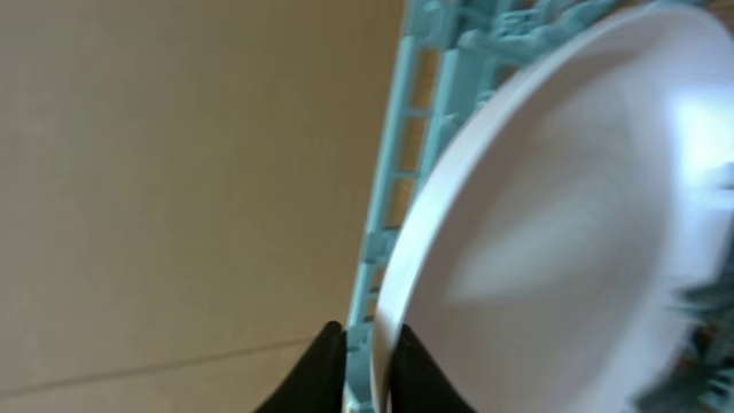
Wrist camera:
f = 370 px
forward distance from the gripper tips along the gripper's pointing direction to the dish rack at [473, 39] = 24.5 cm
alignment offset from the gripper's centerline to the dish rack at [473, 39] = 8.2 cm right, 6.2 cm up
